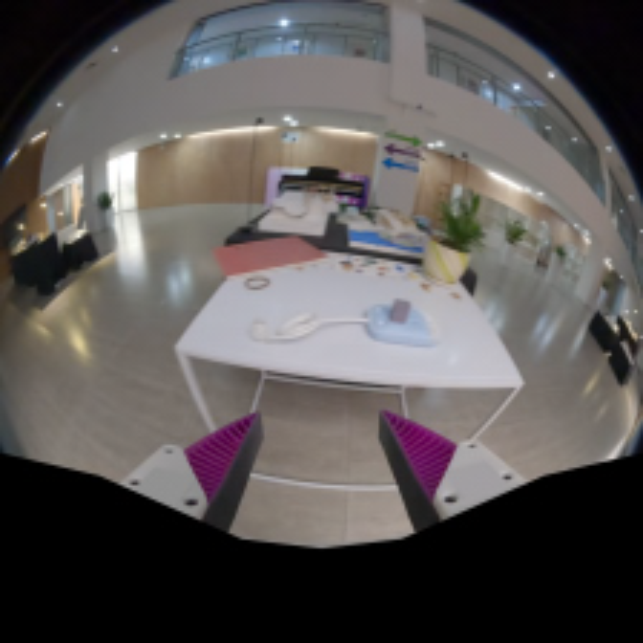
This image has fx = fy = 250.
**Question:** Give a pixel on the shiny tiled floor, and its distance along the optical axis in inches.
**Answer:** (116, 345), 56.1 inches

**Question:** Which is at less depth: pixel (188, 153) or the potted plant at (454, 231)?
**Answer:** potted plant at (454, 231)

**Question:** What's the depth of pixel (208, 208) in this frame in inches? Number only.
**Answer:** 214.6

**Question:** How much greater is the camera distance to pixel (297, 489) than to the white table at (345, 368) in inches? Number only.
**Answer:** 18.0

